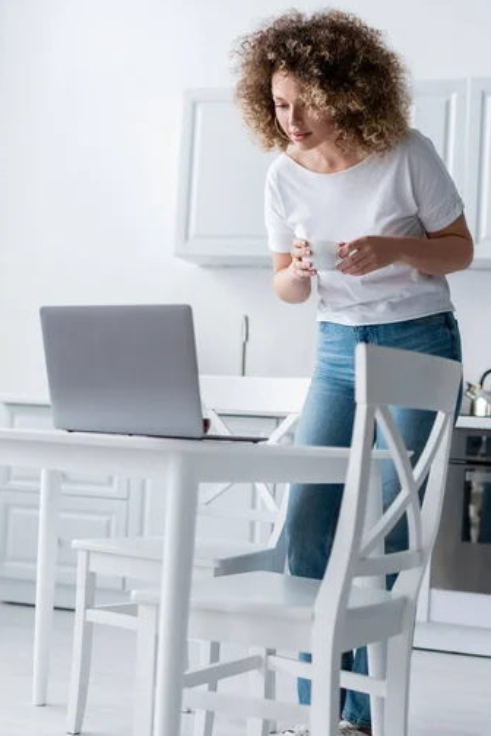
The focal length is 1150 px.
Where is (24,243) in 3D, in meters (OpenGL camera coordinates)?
(-0.95, 0.54, -4.93)

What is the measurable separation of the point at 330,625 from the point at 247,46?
4.54 feet

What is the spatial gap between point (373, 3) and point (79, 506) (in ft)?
7.45

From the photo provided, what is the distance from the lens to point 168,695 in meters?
1.48

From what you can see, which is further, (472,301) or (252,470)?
(472,301)

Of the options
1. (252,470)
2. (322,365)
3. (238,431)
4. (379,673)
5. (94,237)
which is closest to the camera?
(252,470)

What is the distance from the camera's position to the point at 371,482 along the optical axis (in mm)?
1996

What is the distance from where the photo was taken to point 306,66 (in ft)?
7.32

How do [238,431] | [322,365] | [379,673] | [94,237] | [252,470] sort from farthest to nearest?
[94,237], [238,431], [322,365], [379,673], [252,470]

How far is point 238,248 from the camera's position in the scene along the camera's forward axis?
4.28 meters

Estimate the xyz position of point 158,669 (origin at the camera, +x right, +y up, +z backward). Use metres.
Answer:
(-0.11, -0.40, -1.50)

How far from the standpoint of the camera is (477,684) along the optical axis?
3209 mm

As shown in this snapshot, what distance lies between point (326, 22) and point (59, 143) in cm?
283

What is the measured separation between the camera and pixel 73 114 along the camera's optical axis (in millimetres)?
4925

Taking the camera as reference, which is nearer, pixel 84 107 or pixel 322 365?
pixel 322 365

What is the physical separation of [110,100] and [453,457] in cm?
222

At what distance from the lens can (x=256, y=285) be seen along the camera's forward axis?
4608 mm

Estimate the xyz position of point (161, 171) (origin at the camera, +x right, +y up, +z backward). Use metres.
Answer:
(-0.35, 0.82, -4.79)

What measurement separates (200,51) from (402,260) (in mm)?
2902

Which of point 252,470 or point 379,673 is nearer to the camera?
point 252,470

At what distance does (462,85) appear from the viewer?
157 inches

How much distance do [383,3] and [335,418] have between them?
9.10ft

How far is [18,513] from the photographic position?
418 cm
